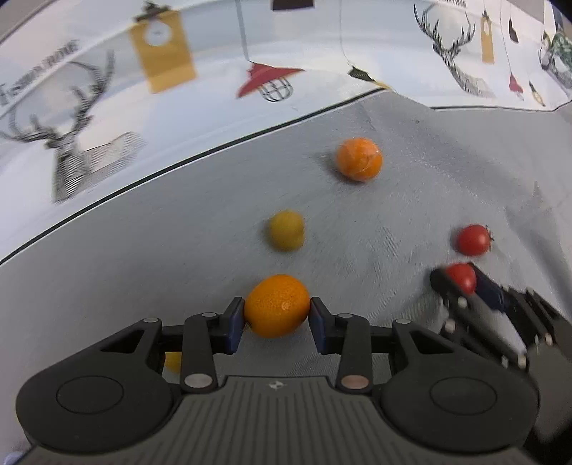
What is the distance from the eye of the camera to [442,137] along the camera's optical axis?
0.226 meters

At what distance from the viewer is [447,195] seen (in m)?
0.211

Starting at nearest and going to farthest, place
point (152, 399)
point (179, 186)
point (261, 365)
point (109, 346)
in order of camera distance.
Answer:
point (152, 399) → point (109, 346) → point (261, 365) → point (179, 186)

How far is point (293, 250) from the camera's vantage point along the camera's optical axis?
0.185 m

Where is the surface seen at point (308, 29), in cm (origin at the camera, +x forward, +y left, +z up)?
(25.9, -3.8, 26.5)

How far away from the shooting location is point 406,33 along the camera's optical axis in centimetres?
28.0

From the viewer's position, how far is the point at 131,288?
6.84 inches

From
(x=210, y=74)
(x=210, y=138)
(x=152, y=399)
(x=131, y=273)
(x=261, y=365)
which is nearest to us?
(x=152, y=399)

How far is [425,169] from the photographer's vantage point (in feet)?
0.716

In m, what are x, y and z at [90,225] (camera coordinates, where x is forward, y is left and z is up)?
(0.194, 0.168, 0.012)

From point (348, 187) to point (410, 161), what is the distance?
0.241ft

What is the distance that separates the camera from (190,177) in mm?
213

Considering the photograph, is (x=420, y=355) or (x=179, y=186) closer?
(x=420, y=355)

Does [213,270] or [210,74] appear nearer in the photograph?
[213,270]

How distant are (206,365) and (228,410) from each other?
0.79 inches

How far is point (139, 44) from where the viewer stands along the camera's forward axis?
20.5cm

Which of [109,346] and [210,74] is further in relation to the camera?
[210,74]

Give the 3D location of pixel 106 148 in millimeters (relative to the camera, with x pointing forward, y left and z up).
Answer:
(228, 183, 96)

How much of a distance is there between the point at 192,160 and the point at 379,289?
0.615 feet

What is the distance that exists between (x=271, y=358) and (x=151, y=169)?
188 millimetres

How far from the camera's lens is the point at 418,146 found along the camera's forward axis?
8.83 inches

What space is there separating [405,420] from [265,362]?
0.414 feet

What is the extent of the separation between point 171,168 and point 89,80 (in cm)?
17.3
